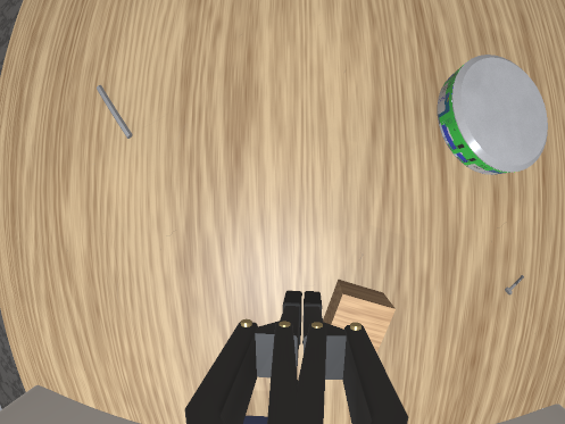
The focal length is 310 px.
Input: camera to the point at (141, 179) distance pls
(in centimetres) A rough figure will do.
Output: 22 cm
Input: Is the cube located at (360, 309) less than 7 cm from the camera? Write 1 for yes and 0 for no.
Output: 0
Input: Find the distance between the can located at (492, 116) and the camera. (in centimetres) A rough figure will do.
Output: 16 cm
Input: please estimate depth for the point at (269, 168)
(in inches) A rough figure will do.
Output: 8 in
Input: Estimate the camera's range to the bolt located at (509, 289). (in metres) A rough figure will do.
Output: 0.19 m
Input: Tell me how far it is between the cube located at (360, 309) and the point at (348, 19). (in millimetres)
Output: 206 mm
